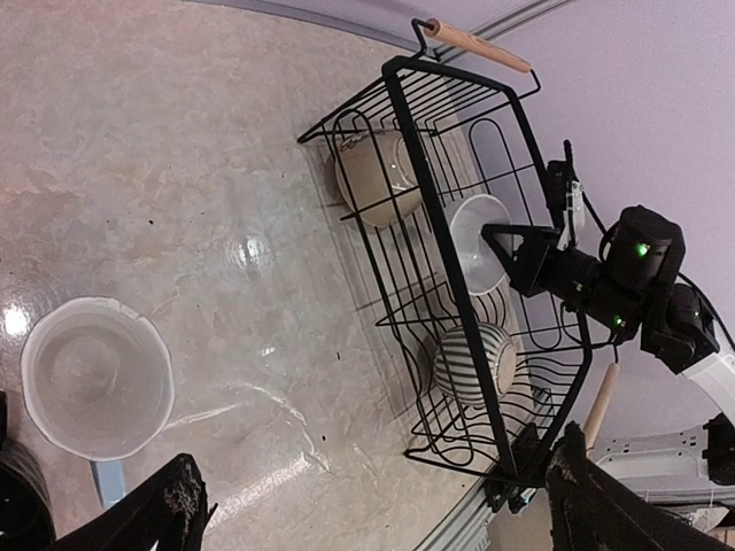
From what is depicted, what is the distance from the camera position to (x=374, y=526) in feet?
1.319

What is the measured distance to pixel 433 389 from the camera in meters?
0.511

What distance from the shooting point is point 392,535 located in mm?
416

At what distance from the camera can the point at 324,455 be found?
14.85 inches

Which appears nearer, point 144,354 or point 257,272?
point 144,354

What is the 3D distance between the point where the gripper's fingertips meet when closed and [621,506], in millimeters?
60

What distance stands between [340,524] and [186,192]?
36.1cm

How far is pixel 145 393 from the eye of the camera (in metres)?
0.193

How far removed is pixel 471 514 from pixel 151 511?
0.590m

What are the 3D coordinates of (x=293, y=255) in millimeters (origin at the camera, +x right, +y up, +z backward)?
(-74, 21, -398)

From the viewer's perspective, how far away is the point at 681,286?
1.054ft

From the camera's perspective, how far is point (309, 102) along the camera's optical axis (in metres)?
0.448

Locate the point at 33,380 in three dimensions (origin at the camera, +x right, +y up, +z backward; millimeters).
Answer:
(-161, -50, -144)

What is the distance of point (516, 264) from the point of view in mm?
411

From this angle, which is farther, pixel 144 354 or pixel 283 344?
pixel 283 344

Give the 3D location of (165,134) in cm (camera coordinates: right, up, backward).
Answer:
(-18.1, 12.7, -31.8)

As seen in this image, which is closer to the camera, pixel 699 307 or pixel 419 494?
pixel 699 307

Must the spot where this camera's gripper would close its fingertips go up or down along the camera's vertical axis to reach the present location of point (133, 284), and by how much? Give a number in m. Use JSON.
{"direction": "up", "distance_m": 0.045}

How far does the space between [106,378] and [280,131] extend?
0.984 ft

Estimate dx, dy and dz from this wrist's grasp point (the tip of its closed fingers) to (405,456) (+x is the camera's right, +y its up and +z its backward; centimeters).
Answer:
(4.4, -16.6, -36.1)

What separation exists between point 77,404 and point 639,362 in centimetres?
82.4

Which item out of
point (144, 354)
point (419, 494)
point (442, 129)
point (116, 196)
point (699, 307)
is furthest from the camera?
point (442, 129)

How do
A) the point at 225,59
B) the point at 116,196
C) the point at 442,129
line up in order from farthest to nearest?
the point at 442,129, the point at 225,59, the point at 116,196

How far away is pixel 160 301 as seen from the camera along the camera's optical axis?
0.970 ft

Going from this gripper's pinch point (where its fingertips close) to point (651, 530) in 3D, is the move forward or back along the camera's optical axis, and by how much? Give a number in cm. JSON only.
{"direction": "back", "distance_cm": 4.4}

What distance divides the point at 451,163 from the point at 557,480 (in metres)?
0.615

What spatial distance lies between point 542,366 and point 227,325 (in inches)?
25.79
